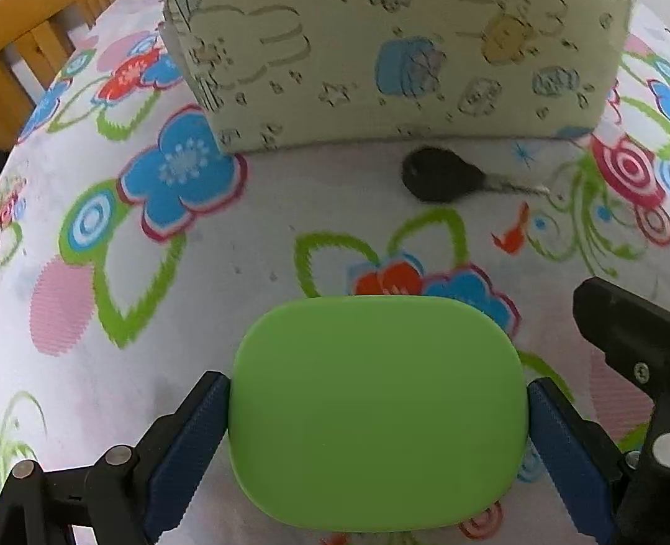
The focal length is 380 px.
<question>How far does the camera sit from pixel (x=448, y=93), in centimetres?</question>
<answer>15.2</answer>
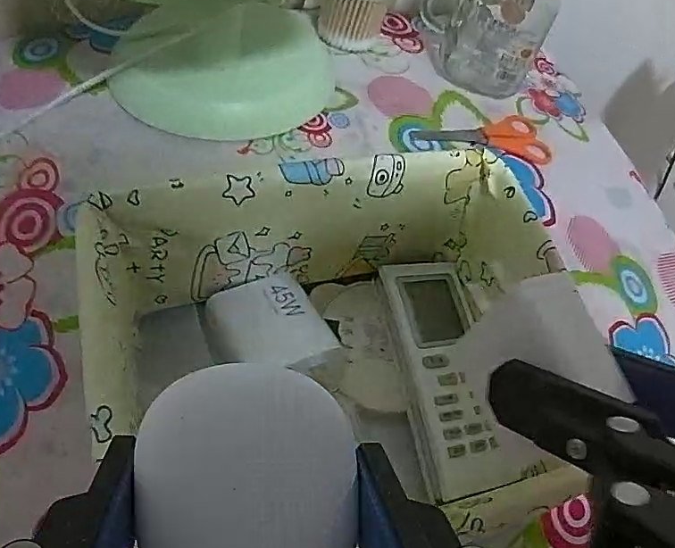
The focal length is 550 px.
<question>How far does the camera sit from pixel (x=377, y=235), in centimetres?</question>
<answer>26.8</answer>
